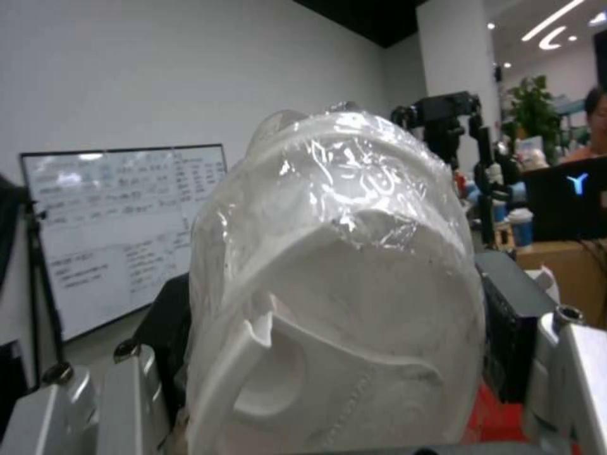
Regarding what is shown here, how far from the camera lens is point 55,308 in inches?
74.60

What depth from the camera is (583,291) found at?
1.155 meters

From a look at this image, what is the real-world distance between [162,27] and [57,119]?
106.8 cm

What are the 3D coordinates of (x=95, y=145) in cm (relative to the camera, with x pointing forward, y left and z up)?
(223.3, 150.8, 46.9)

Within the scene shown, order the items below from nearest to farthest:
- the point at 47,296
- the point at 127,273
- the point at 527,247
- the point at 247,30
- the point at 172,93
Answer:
the point at 527,247
the point at 47,296
the point at 127,273
the point at 172,93
the point at 247,30

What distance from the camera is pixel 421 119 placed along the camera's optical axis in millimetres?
1105

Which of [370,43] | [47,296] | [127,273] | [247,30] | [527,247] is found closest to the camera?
[527,247]

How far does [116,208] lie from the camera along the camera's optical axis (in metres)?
2.225

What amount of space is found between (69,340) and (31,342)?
0.209 m

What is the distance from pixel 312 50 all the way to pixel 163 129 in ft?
7.876

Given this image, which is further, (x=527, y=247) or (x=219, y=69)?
(x=219, y=69)

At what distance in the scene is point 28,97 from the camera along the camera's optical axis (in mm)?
1981

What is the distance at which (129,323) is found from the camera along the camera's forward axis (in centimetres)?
234.4

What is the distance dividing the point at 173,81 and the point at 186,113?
0.740 feet

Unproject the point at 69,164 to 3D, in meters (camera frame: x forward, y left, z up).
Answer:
(2.031, 1.541, 0.329)

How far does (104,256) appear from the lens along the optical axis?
2131mm

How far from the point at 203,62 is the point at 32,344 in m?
2.164

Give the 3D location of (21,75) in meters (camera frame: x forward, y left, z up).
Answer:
(1.966, 1.796, 0.747)

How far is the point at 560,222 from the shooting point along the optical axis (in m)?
1.265

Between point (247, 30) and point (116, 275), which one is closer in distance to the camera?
point (116, 275)

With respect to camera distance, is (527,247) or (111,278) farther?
(111,278)

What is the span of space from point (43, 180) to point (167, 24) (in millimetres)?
1460

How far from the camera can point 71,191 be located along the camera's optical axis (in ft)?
6.640
